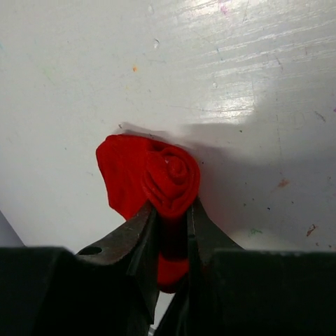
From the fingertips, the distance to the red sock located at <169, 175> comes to 21 mm.
